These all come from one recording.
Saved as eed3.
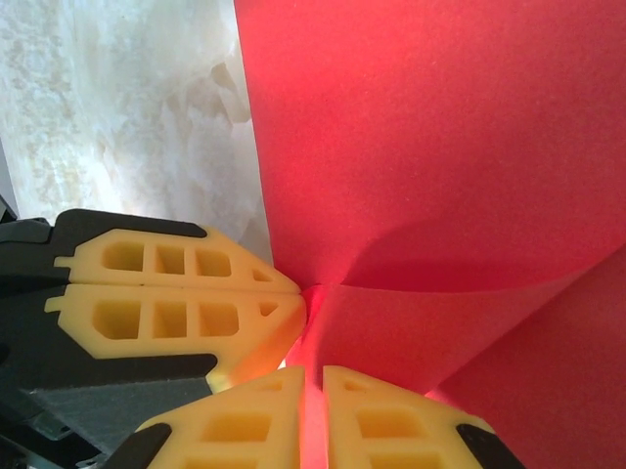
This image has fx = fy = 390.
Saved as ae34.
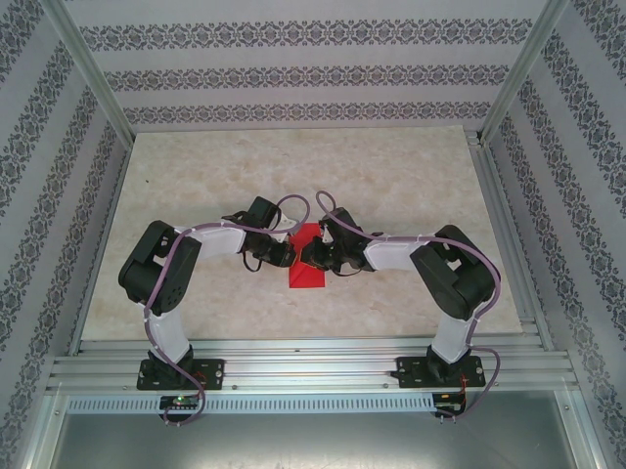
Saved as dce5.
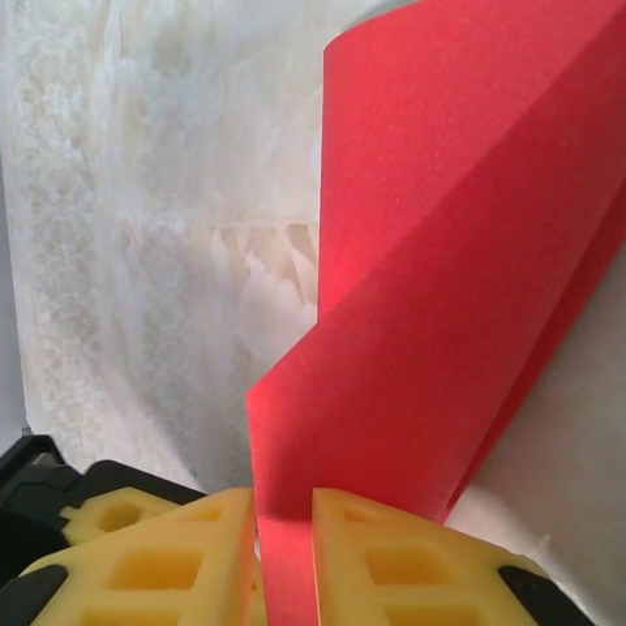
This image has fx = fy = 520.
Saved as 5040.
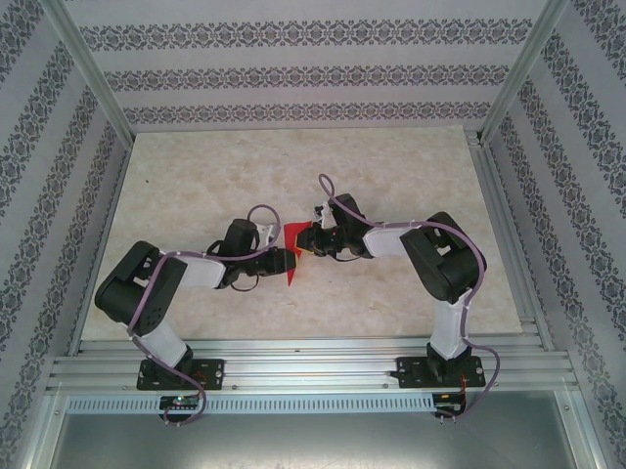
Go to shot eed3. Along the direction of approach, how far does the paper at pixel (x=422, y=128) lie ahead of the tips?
14 millimetres
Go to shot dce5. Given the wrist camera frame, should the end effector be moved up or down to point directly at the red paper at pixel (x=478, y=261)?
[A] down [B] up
[B] up
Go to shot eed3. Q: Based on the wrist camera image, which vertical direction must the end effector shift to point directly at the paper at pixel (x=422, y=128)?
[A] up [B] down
[A] up
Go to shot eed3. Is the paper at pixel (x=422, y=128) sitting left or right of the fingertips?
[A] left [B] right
[B] right
